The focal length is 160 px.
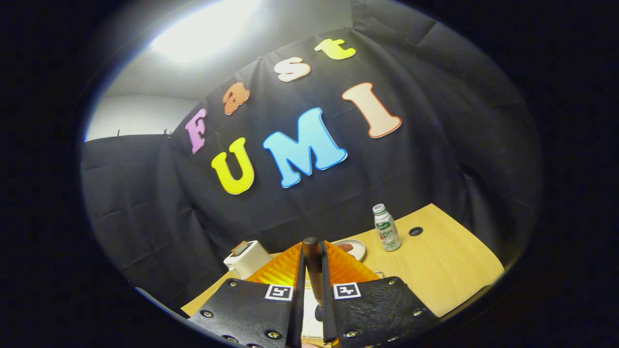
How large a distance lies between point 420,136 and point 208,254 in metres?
1.550

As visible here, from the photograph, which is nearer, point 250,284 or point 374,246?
point 250,284

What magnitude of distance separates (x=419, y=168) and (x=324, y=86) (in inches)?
25.01

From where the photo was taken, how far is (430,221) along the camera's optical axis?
0.451 metres

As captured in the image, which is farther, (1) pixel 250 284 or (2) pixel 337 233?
(2) pixel 337 233

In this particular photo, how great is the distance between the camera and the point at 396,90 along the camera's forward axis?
1.859ft

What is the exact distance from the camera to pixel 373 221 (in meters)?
0.664

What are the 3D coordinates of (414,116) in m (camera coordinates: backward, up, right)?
(-0.564, 0.334, 0.458)

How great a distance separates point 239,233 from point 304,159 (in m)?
0.664

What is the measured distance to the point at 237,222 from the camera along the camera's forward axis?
85.3cm

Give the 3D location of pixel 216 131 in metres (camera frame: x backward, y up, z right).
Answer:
(-0.837, 0.359, -0.628)

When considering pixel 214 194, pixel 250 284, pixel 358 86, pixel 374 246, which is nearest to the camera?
pixel 250 284

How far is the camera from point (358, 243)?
55.6 cm

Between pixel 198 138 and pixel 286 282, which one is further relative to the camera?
pixel 198 138

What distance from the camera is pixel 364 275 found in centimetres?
8.0

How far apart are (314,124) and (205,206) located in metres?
0.917

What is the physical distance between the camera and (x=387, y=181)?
2.074 feet

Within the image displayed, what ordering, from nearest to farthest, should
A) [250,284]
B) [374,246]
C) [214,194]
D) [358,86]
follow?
[250,284]
[374,246]
[358,86]
[214,194]

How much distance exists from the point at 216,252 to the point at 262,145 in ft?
3.175

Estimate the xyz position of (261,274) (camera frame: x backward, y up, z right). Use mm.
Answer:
(-83, -72, -35)

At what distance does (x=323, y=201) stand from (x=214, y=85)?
52.48 inches

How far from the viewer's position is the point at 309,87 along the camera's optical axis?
2.238 feet

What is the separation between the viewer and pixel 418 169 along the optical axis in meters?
0.591
